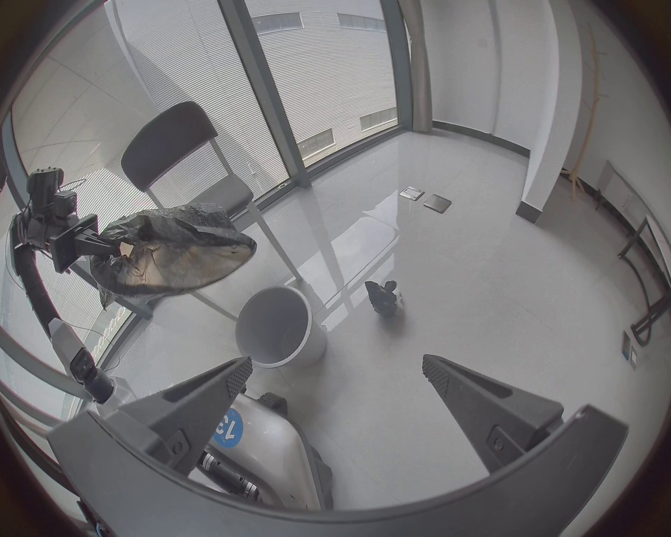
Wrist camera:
As seen in the photo, which lies farther from the camera: the spot at pixel (375, 197) or the spot at pixel (364, 103)? Tell me briefly. The more distant is the spot at pixel (364, 103).
As seen in the photo, which lies farther from the camera: the spot at pixel (441, 171) or the spot at pixel (343, 377)? Tell me briefly. The more distant is the spot at pixel (441, 171).
As seen in the photo, which lies farther from the camera: the spot at pixel (398, 133) or the spot at pixel (320, 138)? Tell me briefly. The more distant is the spot at pixel (398, 133).
distance from the spot at pixel (375, 197) to the spot at pixel (364, 103)? Tell me briefly. Roughly 1121 millimeters in a straight line.
Range to the spot at pixel (477, 321)? Tell me briefly. Depth: 530 millimeters.
Now find how far the spot at pixel (320, 138) is from the spot at pixel (441, 171). Tell me briefly. 964 millimeters
